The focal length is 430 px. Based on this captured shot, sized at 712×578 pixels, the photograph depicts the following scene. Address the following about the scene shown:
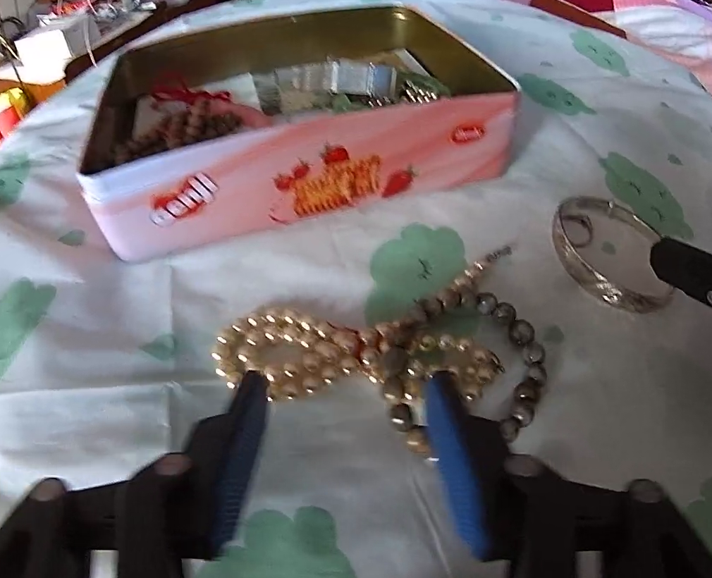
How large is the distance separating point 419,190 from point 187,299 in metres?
0.111

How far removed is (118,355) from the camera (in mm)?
135

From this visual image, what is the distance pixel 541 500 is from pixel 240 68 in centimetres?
29.1

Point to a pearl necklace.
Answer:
(297, 349)

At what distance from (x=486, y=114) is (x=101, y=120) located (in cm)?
17.9

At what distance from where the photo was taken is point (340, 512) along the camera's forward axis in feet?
0.354

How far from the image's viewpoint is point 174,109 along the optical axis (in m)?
0.237

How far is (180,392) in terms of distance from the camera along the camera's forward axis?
0.424 ft

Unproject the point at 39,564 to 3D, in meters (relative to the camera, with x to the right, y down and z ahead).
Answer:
(-0.049, 0.045, 0.044)

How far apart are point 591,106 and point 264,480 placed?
29.7 centimetres

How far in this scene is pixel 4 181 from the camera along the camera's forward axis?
0.620 feet

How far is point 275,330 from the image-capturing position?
0.484 feet

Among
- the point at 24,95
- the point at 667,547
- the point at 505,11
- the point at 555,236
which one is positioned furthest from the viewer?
the point at 24,95

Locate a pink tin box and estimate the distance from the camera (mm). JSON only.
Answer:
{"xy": [311, 180], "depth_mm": 169}

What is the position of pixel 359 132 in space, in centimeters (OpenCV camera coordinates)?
(0.2, -6.0, 15.9)

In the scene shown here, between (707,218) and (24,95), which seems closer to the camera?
(707,218)

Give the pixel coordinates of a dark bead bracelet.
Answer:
[522, 363]

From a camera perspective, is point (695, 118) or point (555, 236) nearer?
point (555, 236)

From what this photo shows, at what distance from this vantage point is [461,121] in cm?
16.9

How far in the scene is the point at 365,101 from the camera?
0.706 feet
